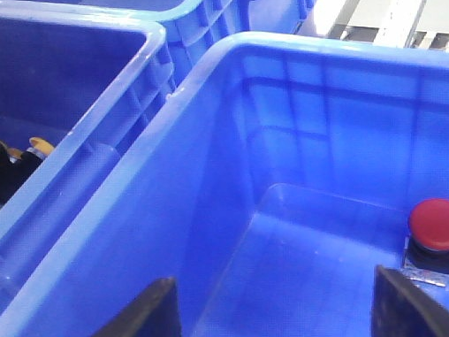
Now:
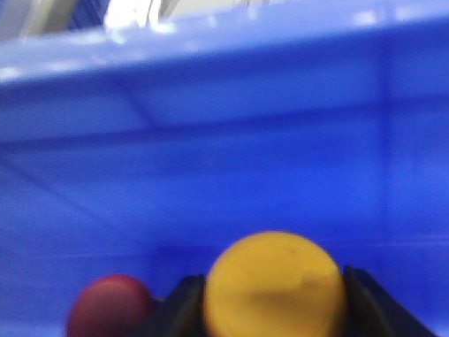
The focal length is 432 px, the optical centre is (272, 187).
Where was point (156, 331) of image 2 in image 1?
on the gripper
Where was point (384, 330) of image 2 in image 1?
on the gripper
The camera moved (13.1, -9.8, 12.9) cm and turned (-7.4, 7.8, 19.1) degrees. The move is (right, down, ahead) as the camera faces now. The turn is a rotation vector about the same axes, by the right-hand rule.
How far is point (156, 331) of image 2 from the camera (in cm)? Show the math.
In image 1: it moves with the camera, so can't triangulate
Depth by eye ≈ 8.5 cm
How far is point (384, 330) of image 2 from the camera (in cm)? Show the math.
In image 1: it moves with the camera, so can't triangulate
Depth by eye ≈ 8.2 cm
